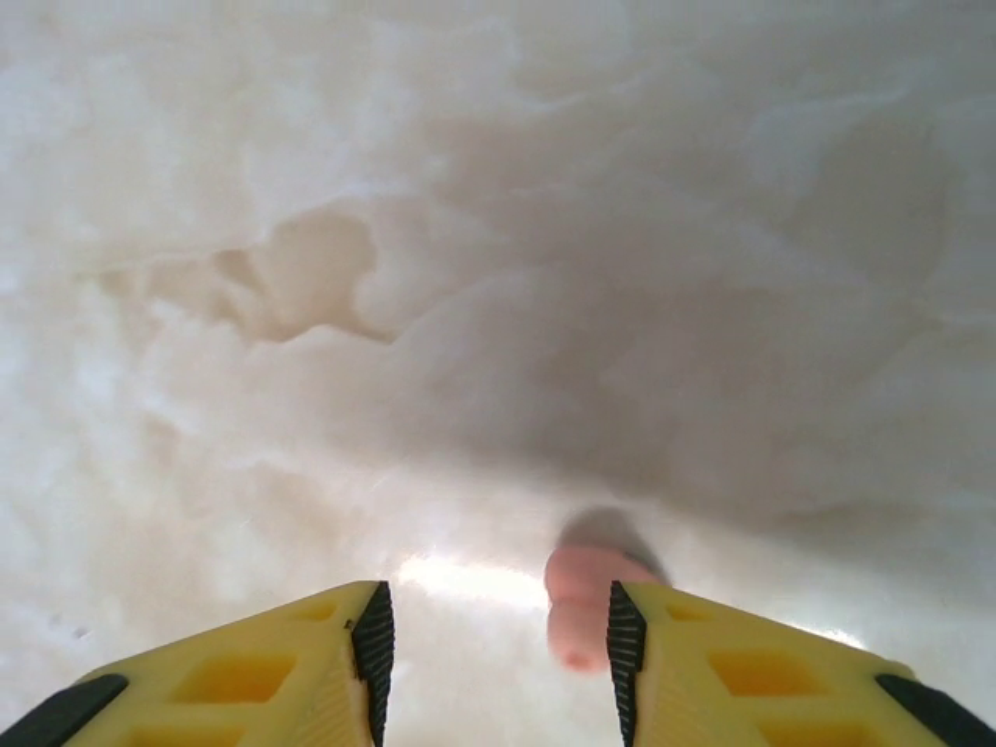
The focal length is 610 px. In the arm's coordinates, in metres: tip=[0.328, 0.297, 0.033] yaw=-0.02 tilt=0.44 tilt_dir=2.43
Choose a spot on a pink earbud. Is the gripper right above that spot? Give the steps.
Pink earbud: at (579, 607)
Where the gripper would land: (551, 536)
Gap right in the picture ≈ 0.008 m
Gap up in the picture ≈ -0.008 m
Picture right, in the arm's axes = (cos(yaw), sin(yaw)) = (cos(-0.02), sin(-0.02)) = (1.000, -0.020)
Picture up, in the arm's axes = (-sin(yaw), cos(yaw)) = (0.020, 1.000)
Move = gap right × picture right + gap up × picture up = 0.008 × (1.000, -0.020) + (-0.008) × (0.020, 1.000) = (0.008, -0.008) m
Target = tip + move = (0.328, 0.297) + (0.008, -0.008) = (0.336, 0.289) m
Length of the move = √(0.008² + (-0.008)²) = 0.011 m
Lined up (within 0.02 m)? 0.011 < 0.02, so yes
